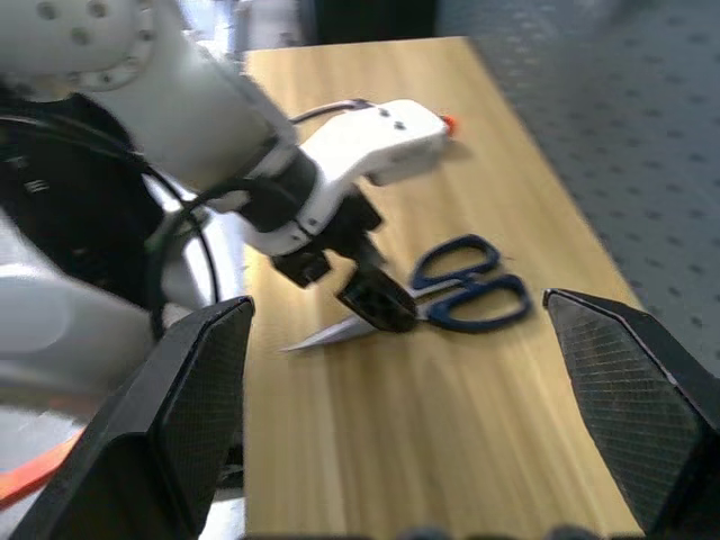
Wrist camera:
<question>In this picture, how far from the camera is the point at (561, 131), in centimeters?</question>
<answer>About 38.5 cm.</answer>
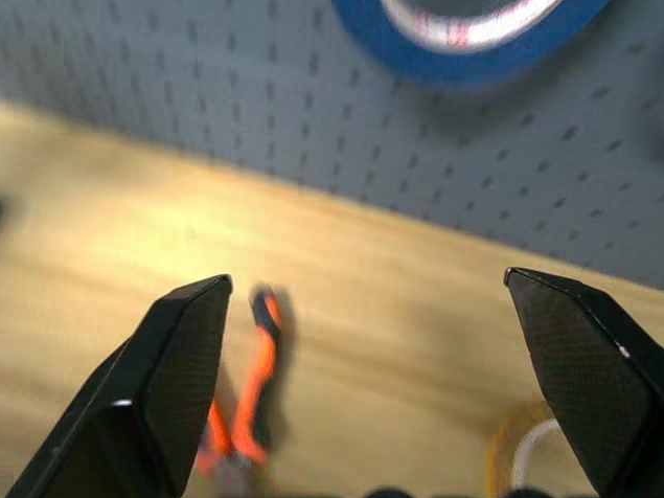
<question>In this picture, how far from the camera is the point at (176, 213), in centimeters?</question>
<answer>About 28.8 cm.</answer>
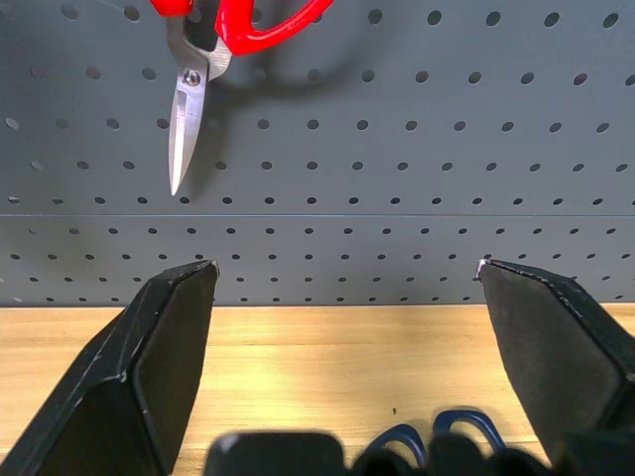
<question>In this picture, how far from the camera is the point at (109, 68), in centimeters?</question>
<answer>About 17.4 cm.</answer>
